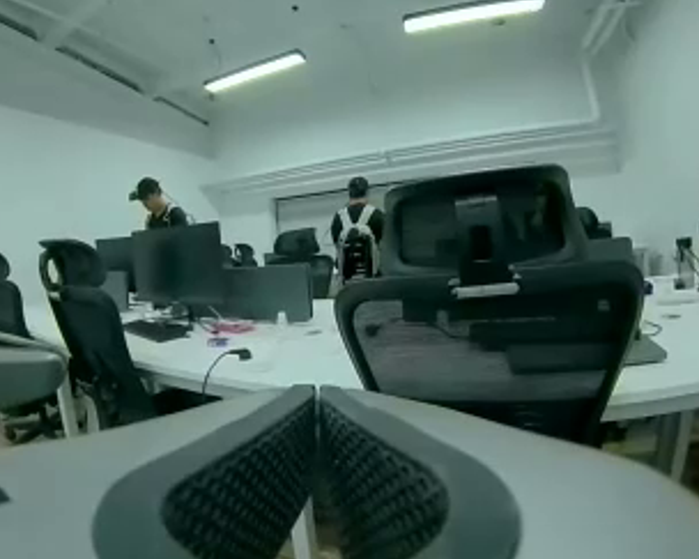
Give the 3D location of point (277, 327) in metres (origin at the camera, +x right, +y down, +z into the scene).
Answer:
(-0.288, 0.199, 1.394)

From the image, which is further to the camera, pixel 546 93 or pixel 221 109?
pixel 221 109

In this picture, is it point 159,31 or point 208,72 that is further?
point 208,72

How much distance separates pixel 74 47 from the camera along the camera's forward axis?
2608 millimetres

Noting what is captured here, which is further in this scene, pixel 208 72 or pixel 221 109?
pixel 221 109

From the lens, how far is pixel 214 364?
90.9 centimetres

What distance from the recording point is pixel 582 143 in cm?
332.8

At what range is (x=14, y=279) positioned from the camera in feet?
7.731

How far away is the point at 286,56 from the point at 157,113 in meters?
2.284

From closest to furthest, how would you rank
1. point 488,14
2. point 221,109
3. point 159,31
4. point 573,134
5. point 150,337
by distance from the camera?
1. point 150,337
2. point 488,14
3. point 159,31
4. point 573,134
5. point 221,109

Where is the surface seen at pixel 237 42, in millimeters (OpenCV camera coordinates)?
(-1253, -2677, 3238)

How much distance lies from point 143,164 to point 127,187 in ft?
1.365

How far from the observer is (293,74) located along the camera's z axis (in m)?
4.054

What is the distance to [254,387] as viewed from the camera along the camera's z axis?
835 mm

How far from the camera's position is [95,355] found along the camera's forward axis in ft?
3.299

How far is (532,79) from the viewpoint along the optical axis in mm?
3271

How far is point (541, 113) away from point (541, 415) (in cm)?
386.3

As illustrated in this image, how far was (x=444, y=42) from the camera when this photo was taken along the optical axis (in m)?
3.425

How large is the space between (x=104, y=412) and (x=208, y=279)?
0.682 m

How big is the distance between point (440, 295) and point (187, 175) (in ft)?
15.644

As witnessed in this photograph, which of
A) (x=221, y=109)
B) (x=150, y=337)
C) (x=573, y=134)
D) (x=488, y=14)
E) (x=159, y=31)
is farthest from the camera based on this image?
(x=221, y=109)

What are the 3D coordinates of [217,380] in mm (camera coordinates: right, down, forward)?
(-337, 272, 872)

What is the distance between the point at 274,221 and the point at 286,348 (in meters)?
3.906
